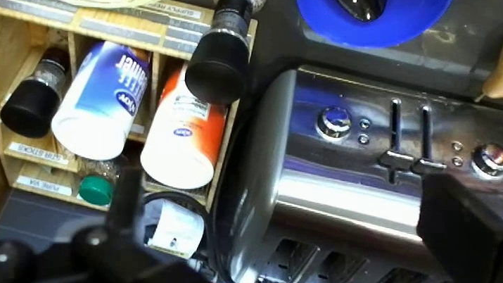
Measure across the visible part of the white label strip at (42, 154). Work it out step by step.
Actual size ≈ 8.2 cm
Opposite edges: (10, 145), (68, 162)
Apparent size = √((68 - 10)² + (162 - 145)²) = 60 px
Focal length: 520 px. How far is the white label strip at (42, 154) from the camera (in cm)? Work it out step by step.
Depth = focal length × actual size / apparent size = 520 × 8.2 / 60 = 71.1 cm
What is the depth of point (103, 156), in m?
0.55
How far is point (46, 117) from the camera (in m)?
0.59
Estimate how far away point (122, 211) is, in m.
0.13
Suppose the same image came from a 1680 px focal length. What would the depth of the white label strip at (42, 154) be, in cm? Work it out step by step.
Depth = focal length × actual size / apparent size = 1680 × 8.2 / 60 = 229.6 cm
